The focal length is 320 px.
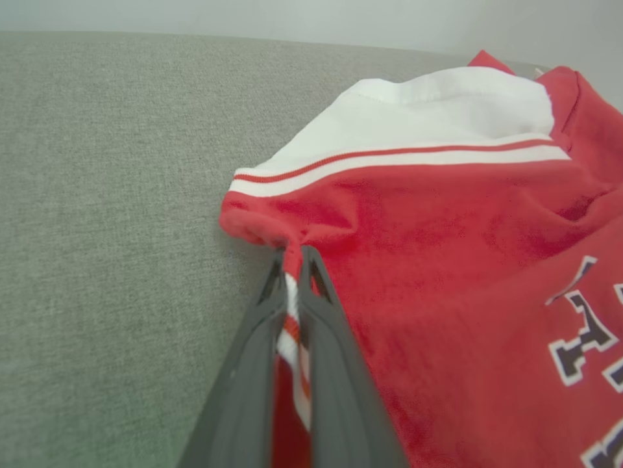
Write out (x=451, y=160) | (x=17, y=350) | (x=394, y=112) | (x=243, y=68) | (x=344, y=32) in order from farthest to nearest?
(x=344, y=32) > (x=243, y=68) > (x=394, y=112) > (x=451, y=160) > (x=17, y=350)

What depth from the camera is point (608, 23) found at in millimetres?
652

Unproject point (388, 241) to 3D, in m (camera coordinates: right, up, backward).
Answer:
(0.034, -0.003, -0.140)

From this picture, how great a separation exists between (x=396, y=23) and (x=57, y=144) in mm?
525

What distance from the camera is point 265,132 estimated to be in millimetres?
195

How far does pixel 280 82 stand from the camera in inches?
9.52

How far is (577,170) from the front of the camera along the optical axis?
16.0 cm

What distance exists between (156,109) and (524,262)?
0.210 m

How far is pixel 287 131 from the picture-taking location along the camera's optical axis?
202 mm

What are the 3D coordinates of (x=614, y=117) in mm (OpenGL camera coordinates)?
(179, 69, -189)

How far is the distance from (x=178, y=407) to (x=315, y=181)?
103mm

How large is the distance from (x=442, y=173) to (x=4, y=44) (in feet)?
0.943

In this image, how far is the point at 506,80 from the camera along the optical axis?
6.99 inches

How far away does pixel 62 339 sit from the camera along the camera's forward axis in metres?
0.100

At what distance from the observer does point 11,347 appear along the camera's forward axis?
0.306 ft

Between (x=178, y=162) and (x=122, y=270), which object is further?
(x=178, y=162)

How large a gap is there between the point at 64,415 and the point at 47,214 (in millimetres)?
82

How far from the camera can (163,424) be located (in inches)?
3.80

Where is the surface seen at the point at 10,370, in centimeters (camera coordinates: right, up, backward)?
(-9.9, -4.5, -9.0)

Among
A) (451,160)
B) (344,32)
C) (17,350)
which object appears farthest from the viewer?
(344,32)

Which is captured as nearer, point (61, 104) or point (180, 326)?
point (180, 326)

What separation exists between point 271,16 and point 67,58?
0.311 metres
